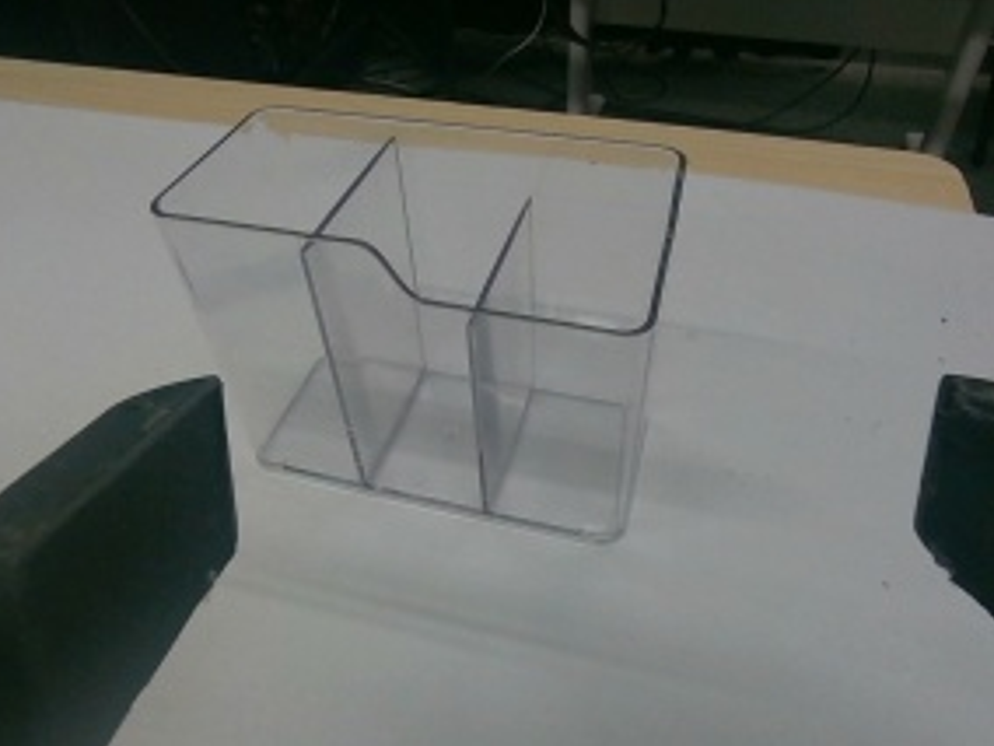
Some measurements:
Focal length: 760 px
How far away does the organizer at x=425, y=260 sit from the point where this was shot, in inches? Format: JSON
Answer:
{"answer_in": 10}
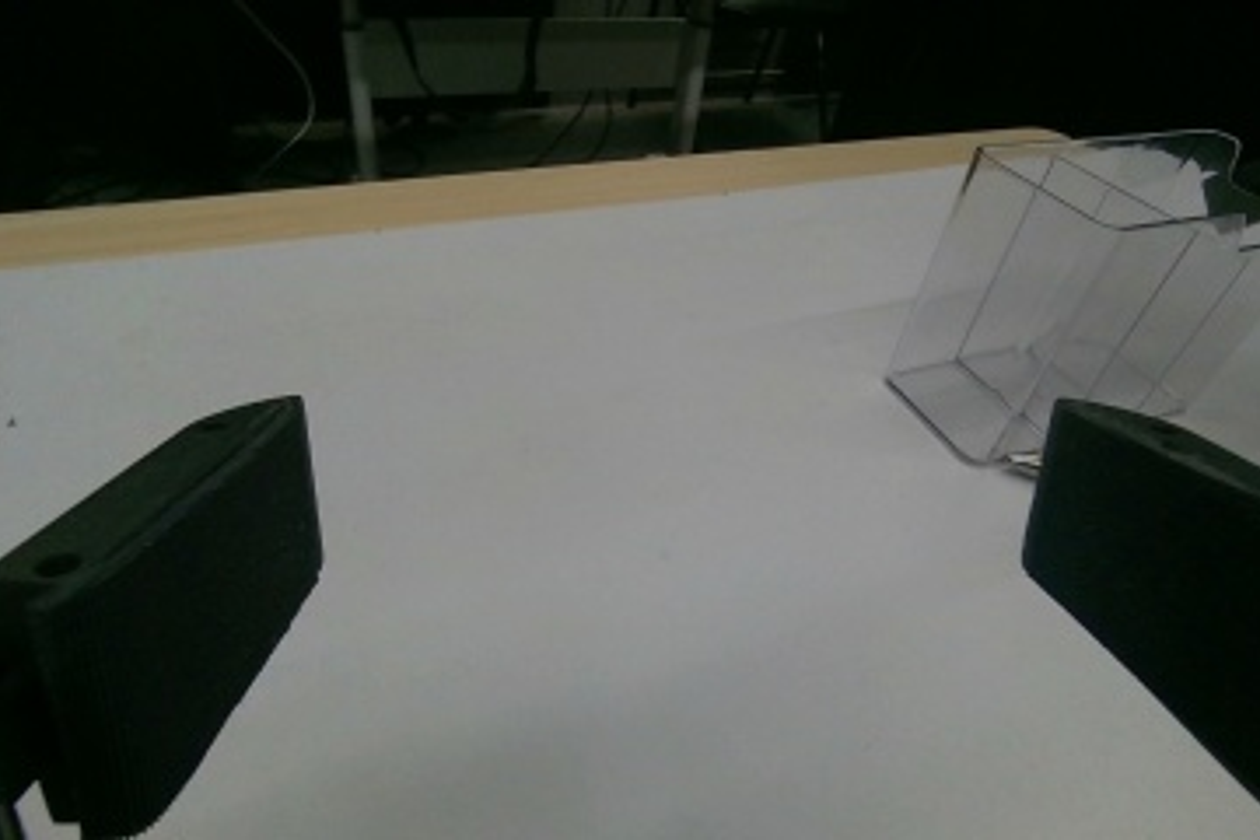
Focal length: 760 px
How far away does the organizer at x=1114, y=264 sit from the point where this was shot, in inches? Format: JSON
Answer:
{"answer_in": 9}
